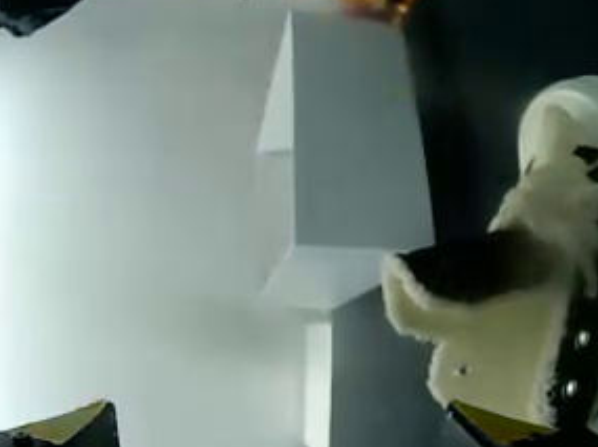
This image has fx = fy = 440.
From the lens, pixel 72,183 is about 1.59 metres away.
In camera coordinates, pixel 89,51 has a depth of 1.75 metres.
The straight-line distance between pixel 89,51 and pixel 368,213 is 1.85 metres.
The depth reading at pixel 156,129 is 1.71 metres.
